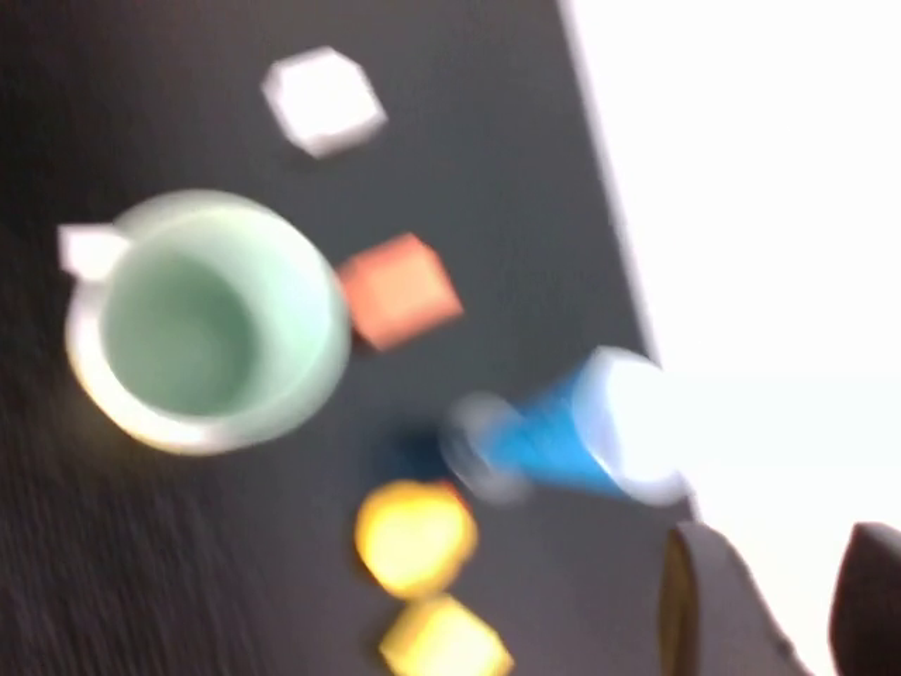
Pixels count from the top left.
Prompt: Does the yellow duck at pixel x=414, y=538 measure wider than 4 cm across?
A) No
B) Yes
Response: B

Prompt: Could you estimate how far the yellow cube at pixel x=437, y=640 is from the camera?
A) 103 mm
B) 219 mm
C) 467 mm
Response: C

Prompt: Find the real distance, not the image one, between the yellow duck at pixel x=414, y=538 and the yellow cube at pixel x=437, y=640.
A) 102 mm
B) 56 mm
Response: B

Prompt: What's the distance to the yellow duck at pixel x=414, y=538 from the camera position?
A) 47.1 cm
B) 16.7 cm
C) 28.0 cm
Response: A

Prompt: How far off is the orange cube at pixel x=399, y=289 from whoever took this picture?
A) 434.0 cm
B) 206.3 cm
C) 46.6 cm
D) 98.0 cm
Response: C

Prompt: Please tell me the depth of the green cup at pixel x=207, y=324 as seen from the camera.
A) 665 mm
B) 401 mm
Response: B

